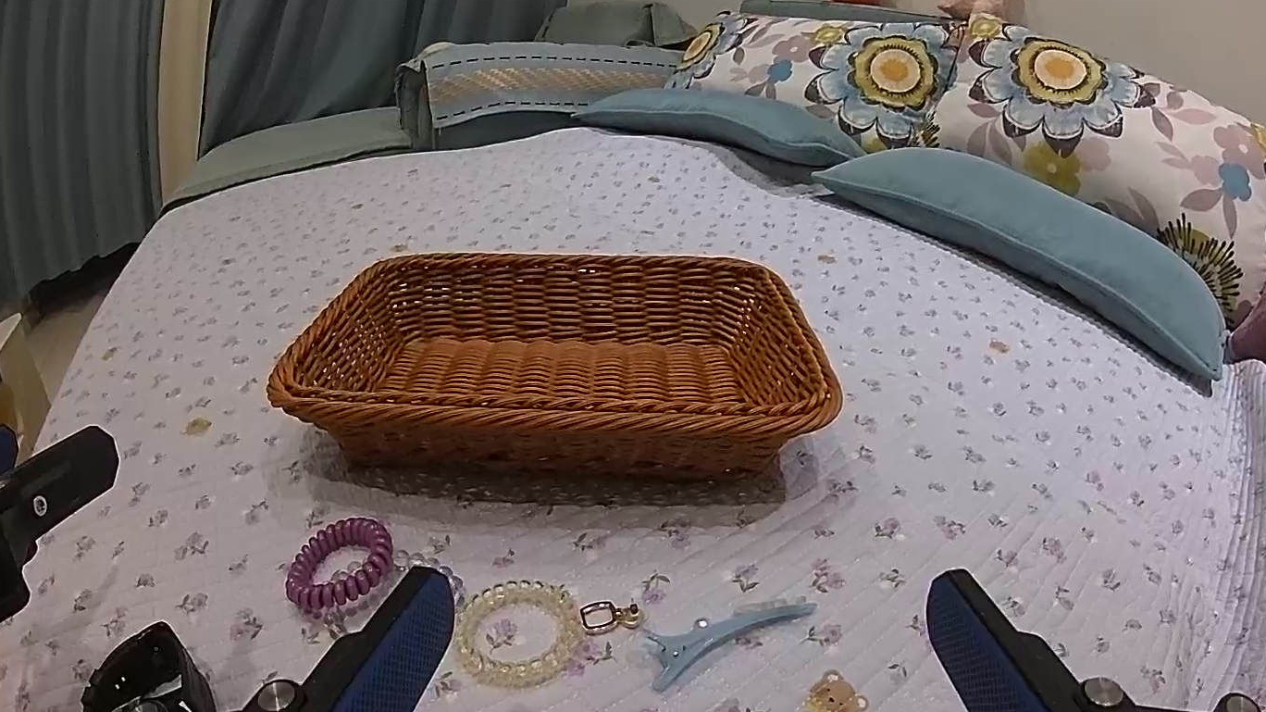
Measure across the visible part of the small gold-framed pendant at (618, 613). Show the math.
True span ≈ 2.5 cm
Edges: (580, 620), (640, 610)
Apparent span = √((640 - 580)² + (620 - 610)²) = 61 px
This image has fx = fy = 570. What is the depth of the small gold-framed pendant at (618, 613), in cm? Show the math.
Distance from the camera = focal length · true span / apparent span = 570 · 2.5 / 61 = 23.4 cm
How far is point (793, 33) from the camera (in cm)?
103.3
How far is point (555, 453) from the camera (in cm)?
26.9
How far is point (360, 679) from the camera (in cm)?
6.9
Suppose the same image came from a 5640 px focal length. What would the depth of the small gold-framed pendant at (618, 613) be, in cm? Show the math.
Distance from the camera = focal length · true span / apparent span = 5640 · 2.5 / 61 = 231.1 cm
